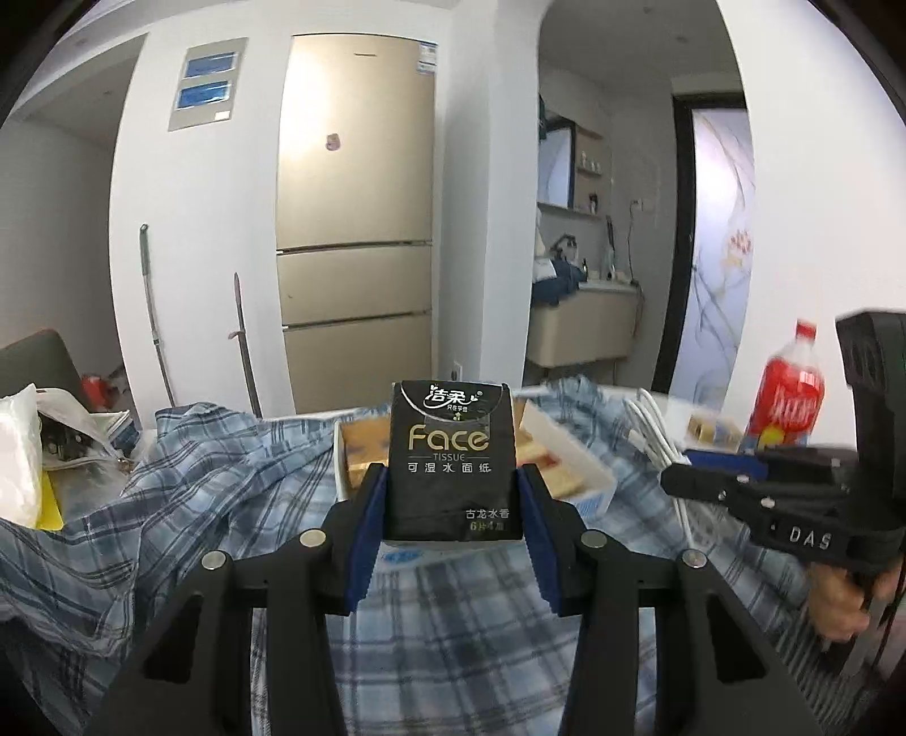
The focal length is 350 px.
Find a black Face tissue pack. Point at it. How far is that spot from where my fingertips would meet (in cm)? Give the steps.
Where the fingertips would meet: at (452, 472), depth ≈ 13.1 cm
Black Face tissue pack: at (451, 489), depth ≈ 11.8 cm
Ahead = object depth - fingertip depth = 11.8 - 13.1 = -1.3 cm
Right of the fingertips ≈ 0.0 cm
Down from the fingertips ≈ 0.3 cm
Distance = √(ahead² + right² + down²) = √((-1.3)² + 0.0² + 0.3²) = 1.3 cm
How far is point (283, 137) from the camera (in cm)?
77.9
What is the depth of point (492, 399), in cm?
13.4
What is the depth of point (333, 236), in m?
0.98
